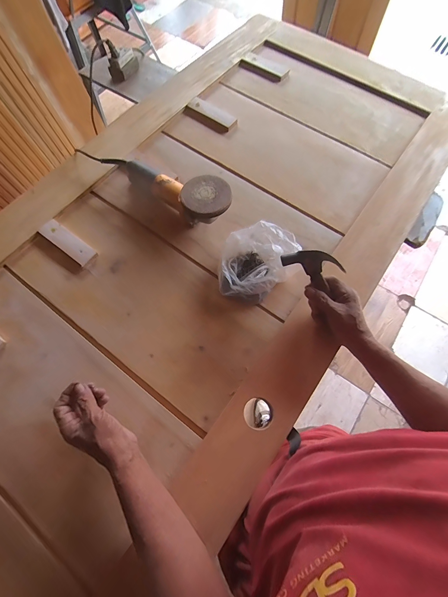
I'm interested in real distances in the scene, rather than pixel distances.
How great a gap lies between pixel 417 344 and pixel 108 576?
5.194ft

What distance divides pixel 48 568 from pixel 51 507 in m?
0.079

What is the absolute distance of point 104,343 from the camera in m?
0.544

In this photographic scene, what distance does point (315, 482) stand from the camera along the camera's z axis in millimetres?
342

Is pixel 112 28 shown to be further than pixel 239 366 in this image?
Yes

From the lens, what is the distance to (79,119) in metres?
1.226

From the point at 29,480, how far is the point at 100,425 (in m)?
0.205

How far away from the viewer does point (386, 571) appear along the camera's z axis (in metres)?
0.196

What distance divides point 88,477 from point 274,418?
1.110 feet

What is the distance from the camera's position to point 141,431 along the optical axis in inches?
19.00

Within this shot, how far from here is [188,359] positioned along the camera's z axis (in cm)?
53.2

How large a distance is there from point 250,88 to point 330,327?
76.8 centimetres

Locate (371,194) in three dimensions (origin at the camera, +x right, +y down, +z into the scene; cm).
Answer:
(35.9, -25.2, 65.4)

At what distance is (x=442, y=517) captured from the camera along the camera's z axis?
0.687 ft

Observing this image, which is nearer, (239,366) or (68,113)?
(239,366)

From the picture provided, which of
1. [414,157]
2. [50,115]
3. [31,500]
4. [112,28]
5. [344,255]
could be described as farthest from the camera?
[112,28]

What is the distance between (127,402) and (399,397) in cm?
48.0

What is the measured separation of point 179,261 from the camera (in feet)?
1.994

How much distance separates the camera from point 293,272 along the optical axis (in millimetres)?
575

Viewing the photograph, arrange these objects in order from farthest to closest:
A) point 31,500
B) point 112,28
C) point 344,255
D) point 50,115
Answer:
point 112,28 > point 50,115 > point 344,255 > point 31,500

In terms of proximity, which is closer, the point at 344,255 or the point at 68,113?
the point at 344,255

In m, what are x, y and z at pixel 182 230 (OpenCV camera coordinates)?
(-0.098, -0.159, 0.631)

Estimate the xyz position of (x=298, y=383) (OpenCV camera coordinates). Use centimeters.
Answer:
(13.9, 15.8, 50.0)
